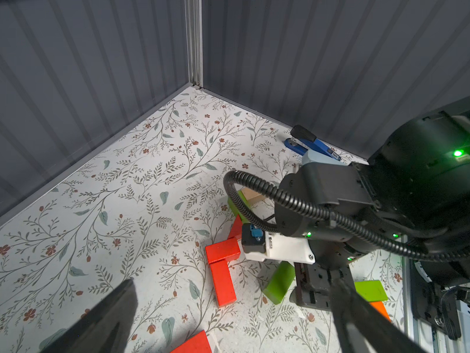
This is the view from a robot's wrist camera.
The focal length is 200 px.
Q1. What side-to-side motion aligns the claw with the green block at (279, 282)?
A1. Right: 3.0 in.

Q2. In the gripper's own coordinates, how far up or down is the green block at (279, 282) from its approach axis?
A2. Down: 7.9 in.

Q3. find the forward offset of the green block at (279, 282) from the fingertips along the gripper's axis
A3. 5.9 in.

